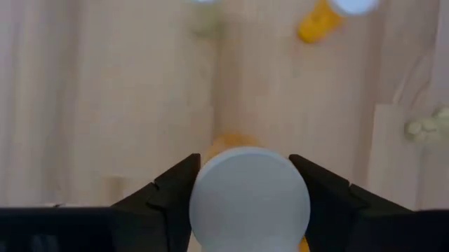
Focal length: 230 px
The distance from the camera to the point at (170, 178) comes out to 7.9 cm.
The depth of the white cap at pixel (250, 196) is 7.3 cm.
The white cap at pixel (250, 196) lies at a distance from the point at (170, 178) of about 2.8 cm.
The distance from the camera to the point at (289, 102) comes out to 19.5 cm.
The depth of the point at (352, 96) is 19.8 cm.
